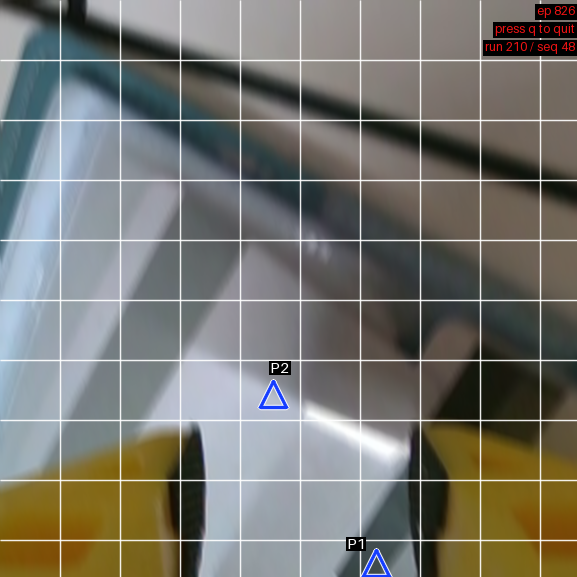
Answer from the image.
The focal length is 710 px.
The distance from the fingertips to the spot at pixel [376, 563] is 3 cm.
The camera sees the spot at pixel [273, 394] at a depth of 11 cm.
